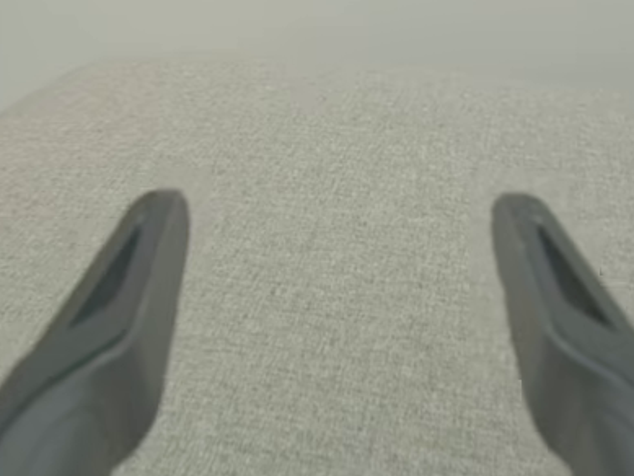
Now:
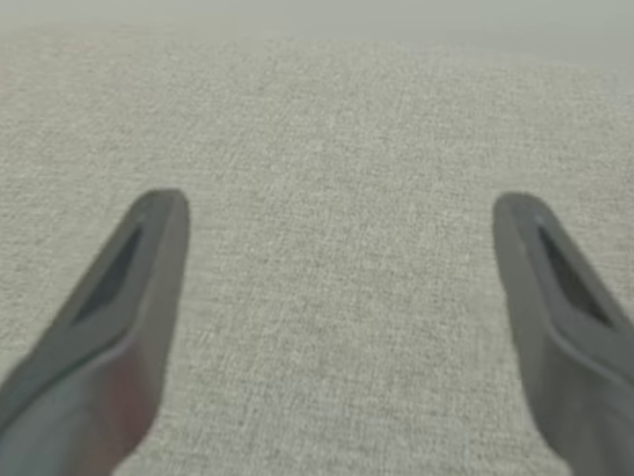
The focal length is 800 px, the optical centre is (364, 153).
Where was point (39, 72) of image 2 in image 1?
[145, 99]
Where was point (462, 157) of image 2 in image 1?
[551, 187]
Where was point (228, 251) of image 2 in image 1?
[336, 271]
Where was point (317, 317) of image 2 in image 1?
[423, 334]
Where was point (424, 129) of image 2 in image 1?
[513, 160]
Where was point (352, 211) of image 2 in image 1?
[450, 236]
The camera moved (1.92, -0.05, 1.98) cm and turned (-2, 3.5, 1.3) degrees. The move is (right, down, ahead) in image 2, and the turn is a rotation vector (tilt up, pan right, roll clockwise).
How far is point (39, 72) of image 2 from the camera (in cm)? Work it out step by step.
Same point in image 1: (145, 99)
Lens distortion: small
Corrected for the turn = (145, 99) rotated by (2, -3.5, -1.3) degrees = (89, 75)
Disparity in x = 89 - 39 = 50 px
Pixels from centre = 89 - 364 = -275 px
Depth = (focal length * move right - pixels from centre * move ahead) / disparity = (800 * 1.92 - (-275) * 1.98) / 50 = (1536 - (-544.5)) / 50 = 2080.5 / 50 = 41.6 cm
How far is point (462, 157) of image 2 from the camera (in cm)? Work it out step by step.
Same point in image 1: (551, 187)
Lens distortion: small
Corrected for the turn = (551, 187) rotated by (2, -3.5, -1.3) degrees = (500, 155)
Disparity in x = 500 - 462 = 38 px
Pixels from centre = 500 - 364 = 136 px
Depth = (focal length * move right - pixels from centre * move ahead) / disparity = (800 * 1.92 - 136 * 1.98) / 38 = (1536 - 269.28) / 38 = 1266.72 / 38 = 33.3 cm
